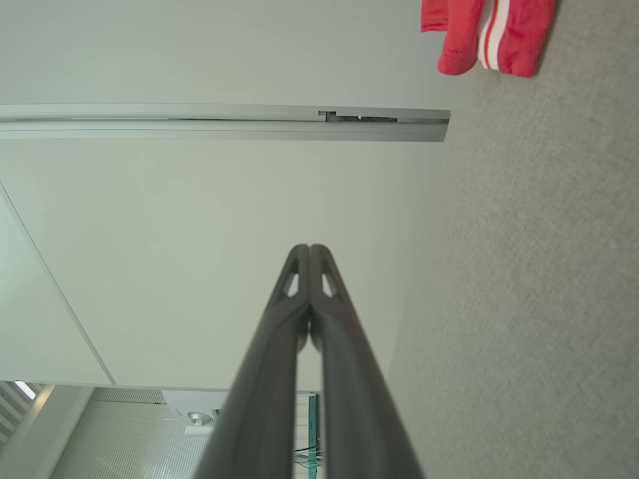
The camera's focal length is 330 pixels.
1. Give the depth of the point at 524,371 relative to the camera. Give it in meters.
Estimated at 0.211 m.
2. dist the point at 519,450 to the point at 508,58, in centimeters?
25.7 cm
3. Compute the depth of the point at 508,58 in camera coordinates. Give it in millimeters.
Roughly 206 mm.
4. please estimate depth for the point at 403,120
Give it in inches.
26.0 in or so.
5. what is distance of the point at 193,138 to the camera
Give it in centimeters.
Around 67.3 cm.
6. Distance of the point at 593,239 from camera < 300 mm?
yes
